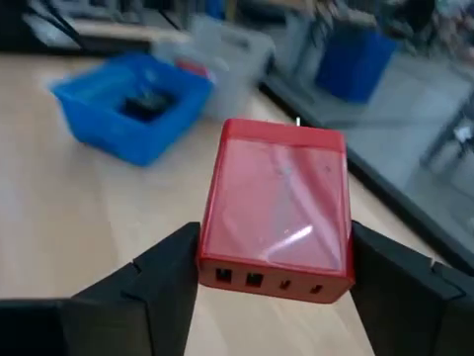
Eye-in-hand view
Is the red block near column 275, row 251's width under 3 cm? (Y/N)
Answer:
N
